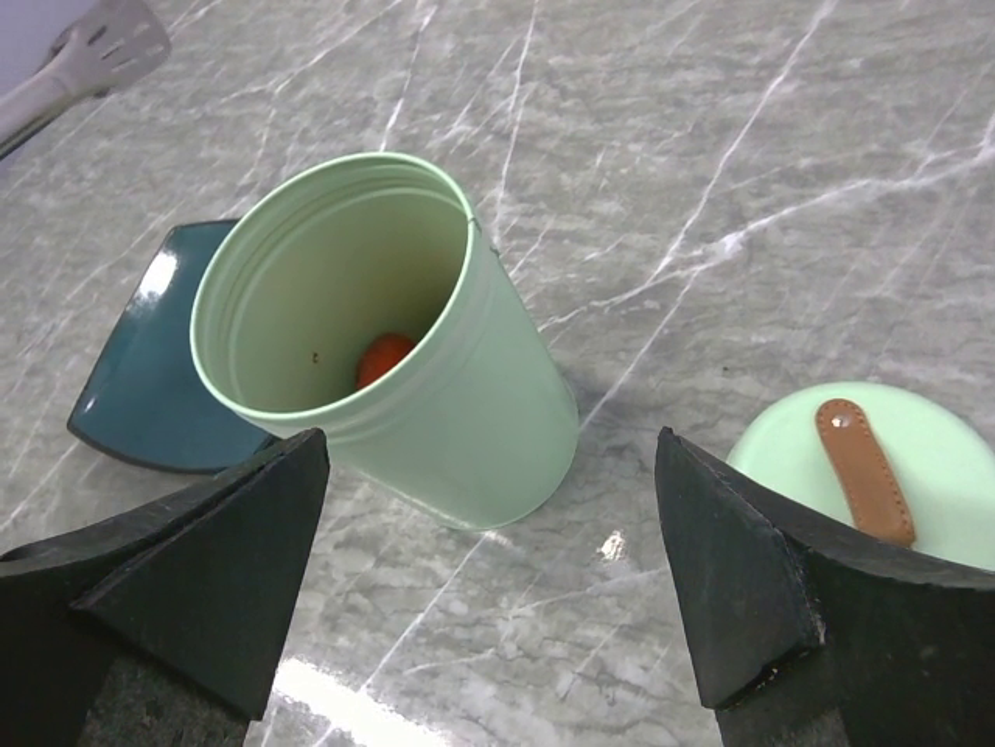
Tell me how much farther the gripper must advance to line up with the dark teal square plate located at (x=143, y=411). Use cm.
~15.0 centimetres.
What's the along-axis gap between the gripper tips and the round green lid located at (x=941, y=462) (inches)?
~1.8 inches.
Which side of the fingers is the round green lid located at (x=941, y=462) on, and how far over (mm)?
175 millimetres right.
